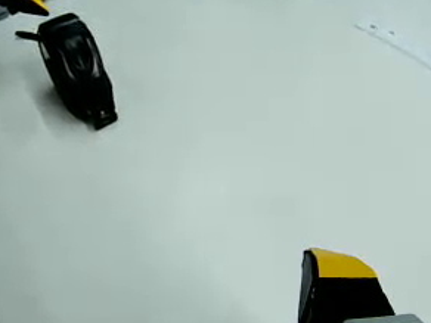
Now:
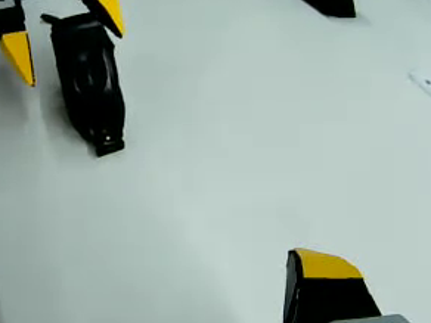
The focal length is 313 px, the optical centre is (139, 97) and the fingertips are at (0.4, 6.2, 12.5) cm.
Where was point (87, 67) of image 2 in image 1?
[77, 52]
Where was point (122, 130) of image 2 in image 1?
[113, 105]
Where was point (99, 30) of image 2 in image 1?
[78, 24]
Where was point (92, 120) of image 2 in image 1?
[86, 102]
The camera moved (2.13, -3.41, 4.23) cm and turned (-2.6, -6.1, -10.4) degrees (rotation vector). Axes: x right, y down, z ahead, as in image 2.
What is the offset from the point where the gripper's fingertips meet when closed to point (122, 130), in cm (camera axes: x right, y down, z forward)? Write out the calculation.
Match in image 1: (113, 105)
Lens distortion: small
Corrected for the turn = (113, 105) rotated by (2.6, 6.1, 10.4) degrees = (146, 89)
Parallax in y = 89 - 130 = -41 px
Pixels from centre = 89 - 97 = -8 px
Depth = (focal length * move down - pixels from centre * move ahead) / parallax = (313 * (-3.41) - (-8) * 4.23) / (-41) = (-1067.33 - (-33.84)) / (-41) = -1033.49 / (-41) = 25.2 cm
Right of the camera = (x - centre x) * depth / focal length = (122 - 139) * 25.2 / 313 = -1.4 cm
Down from the camera = (y - centre y) * depth / focal length = (130 - 97) * 25.2 / 313 = 2.7 cm
From the fingertips = (right, down, depth) - fingertips = (-1.4, 2.7, 25.2) - (0.4, 6.2, 12.5) = (-1.8, -3.5, 12.7) cm
Between the fingers? no
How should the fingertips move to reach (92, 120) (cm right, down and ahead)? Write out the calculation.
Match in image 1: (86, 102)
Lens distortion: small
Corrected for the turn = (86, 102) rotated by (2.6, 6.1, 10.4) degrees = (121, 81)
Parallax in y = 81 - 120 = -39 px
Pixels from centre = 81 - 97 = -16 px
Depth = (focal length * move down - pixels from centre * move ahead) / parallax = (313 * (-3.41) - (-16) * 4.23) / (-39) = (-1067.33 - (-67.68)) / (-39) = -999.65 / (-39) = 25.6 cm
Right of the camera = (x - centre x) * depth / focal length = (92 - 139) * 25.6 / 313 = -3.8 cm
Down from the camera = (y - centre y) * depth / focal length = (120 - 97) * 25.6 / 313 = 1.9 cm
From the fingertips = (right, down, depth) - fingertips = (-3.8, 1.9, 25.6) - (0.4, 6.2, 12.5) = (-4.2, -4.3, 13.1) cm
Between the fingers? no
